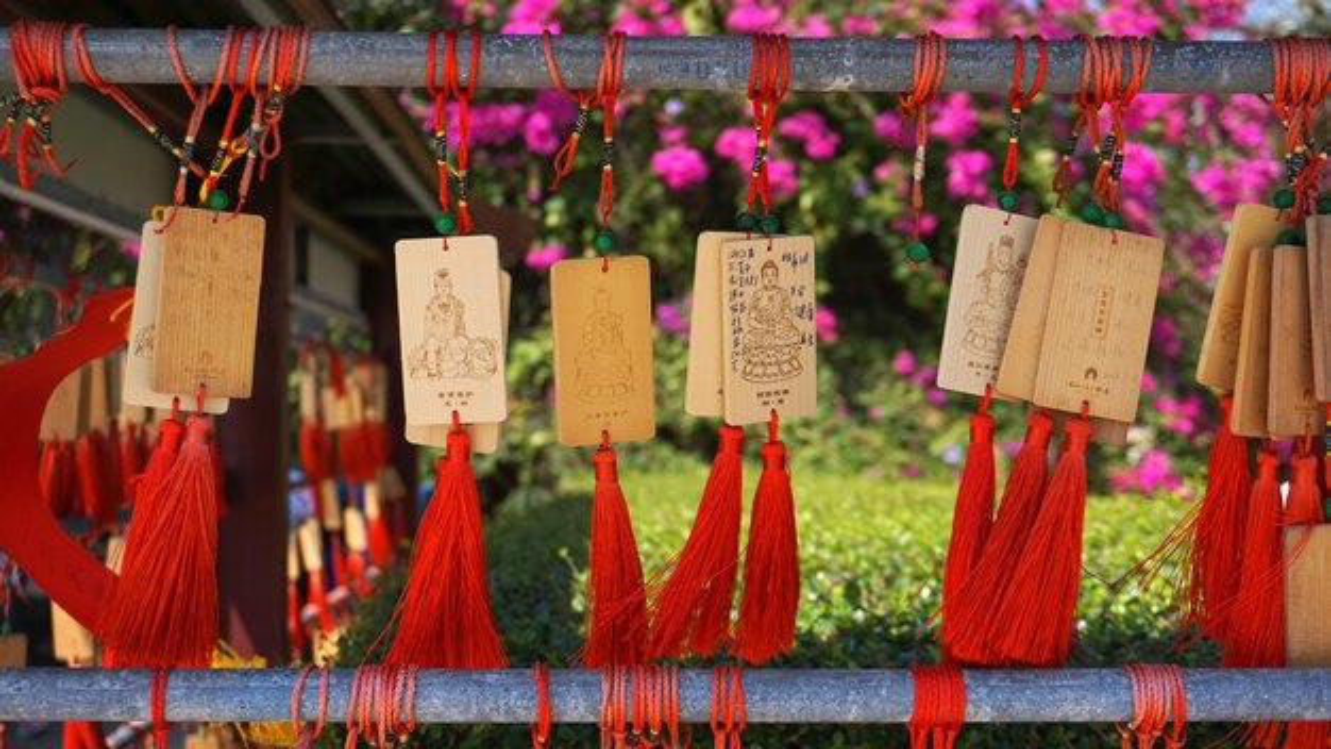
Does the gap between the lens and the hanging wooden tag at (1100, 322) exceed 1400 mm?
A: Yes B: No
B: No
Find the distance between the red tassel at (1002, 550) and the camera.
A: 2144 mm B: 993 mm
B: 993 mm
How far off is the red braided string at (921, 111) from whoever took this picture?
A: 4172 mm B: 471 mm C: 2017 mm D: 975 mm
D: 975 mm
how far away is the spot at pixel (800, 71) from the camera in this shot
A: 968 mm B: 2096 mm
A: 968 mm
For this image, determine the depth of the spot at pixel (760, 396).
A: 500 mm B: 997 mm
B: 997 mm
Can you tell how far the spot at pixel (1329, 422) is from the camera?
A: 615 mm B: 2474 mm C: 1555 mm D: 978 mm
D: 978 mm
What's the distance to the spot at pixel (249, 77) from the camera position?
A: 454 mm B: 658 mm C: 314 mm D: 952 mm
D: 952 mm
